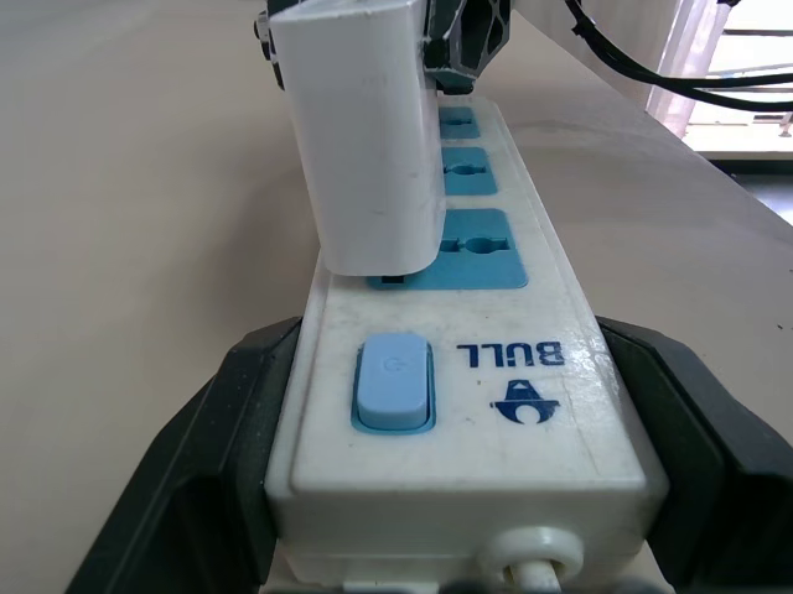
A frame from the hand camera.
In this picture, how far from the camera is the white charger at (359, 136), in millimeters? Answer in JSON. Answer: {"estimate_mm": 77}
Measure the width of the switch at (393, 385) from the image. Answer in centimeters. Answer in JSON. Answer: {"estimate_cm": 1.2}
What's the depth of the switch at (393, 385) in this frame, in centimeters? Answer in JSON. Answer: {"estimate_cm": 7.5}
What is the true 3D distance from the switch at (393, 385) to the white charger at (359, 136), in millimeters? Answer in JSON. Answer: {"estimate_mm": 39}
